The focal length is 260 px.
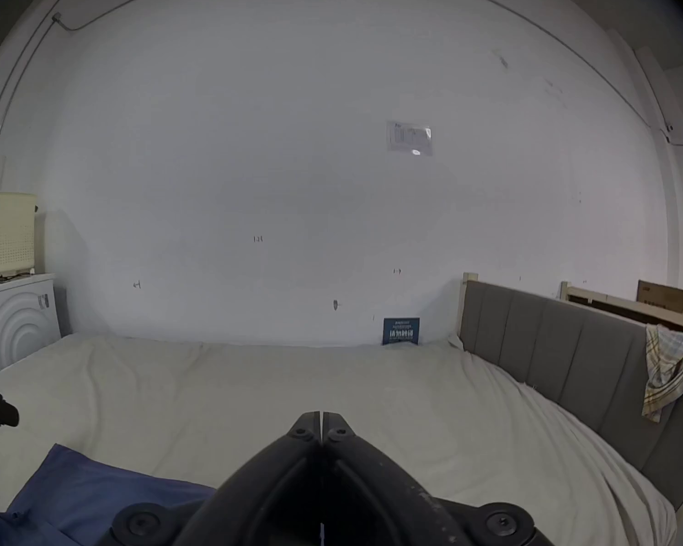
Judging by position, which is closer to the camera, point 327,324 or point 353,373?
point 353,373

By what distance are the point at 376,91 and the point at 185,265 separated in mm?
1210

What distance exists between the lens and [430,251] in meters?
1.151

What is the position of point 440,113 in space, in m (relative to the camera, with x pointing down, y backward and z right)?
(-0.818, -1.109, 0.503)

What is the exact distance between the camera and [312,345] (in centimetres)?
111.8

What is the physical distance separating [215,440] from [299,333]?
27.25 inches

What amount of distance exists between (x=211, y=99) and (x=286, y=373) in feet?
4.167

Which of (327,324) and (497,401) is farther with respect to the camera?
(327,324)

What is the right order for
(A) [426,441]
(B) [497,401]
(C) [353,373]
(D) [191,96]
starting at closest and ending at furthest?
(A) [426,441] < (B) [497,401] < (C) [353,373] < (D) [191,96]

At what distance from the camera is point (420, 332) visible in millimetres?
1172

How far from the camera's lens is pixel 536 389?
1.844ft

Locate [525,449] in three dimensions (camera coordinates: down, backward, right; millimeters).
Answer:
(357, -373, 402)

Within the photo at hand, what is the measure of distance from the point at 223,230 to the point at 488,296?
1117 millimetres

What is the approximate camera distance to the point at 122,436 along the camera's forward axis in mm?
348

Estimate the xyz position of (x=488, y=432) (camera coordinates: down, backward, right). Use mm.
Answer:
(351, -458, 345)

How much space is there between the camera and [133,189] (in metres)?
0.967

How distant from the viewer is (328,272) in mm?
1105

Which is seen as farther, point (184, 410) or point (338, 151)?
point (338, 151)

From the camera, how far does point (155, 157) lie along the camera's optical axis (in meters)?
0.970

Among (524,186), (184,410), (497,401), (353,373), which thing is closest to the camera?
(184,410)

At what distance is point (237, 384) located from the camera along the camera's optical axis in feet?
2.224

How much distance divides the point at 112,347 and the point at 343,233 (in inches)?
44.54

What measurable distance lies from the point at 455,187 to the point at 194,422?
135.0cm
